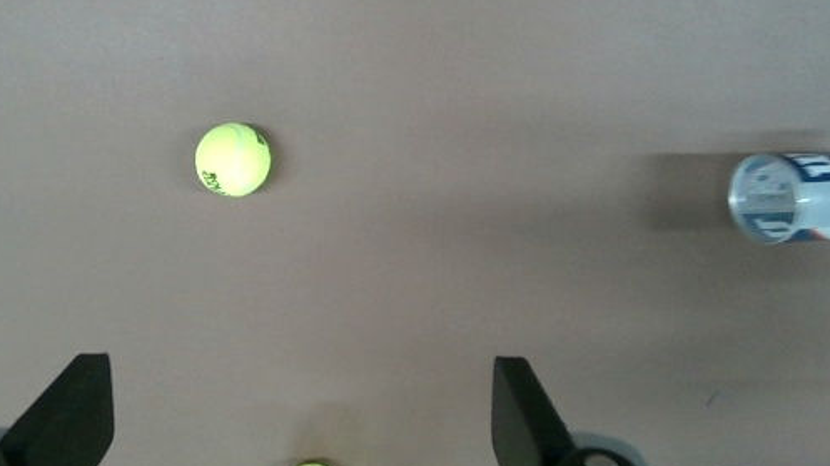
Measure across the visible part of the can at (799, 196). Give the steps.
Actual size ≈ 7.7 cm
Edges: (799, 154), (799, 239)
Apparent size = 239 - 154 = 85 px
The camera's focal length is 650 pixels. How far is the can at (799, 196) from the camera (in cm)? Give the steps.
Depth = focal length * actual size / apparent size = 650 * 7.7 / 85 = 58.9 cm
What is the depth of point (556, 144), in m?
0.628
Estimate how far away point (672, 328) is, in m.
0.652
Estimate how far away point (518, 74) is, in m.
0.620
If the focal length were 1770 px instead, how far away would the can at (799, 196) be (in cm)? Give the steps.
Depth = focal length * actual size / apparent size = 1770 * 7.7 / 85 = 160.3 cm
